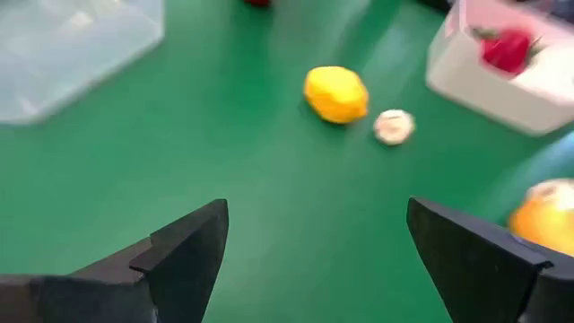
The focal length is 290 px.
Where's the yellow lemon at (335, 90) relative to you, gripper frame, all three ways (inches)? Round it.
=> 1 inch to the right, then 1 inch up, then 8 inches forward
